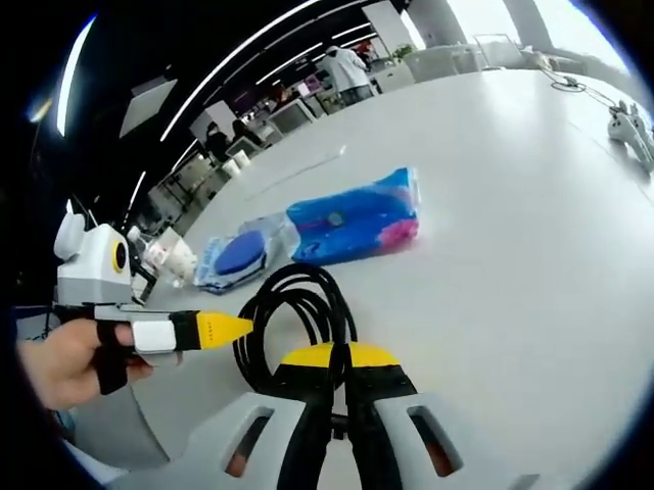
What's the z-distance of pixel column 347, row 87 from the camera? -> 2.038 metres.
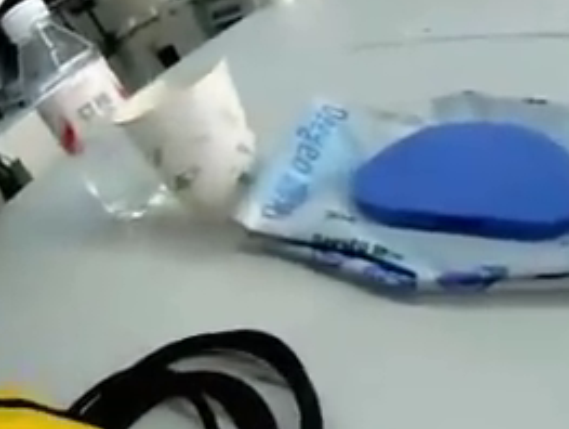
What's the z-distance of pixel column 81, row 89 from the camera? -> 0.264 metres.
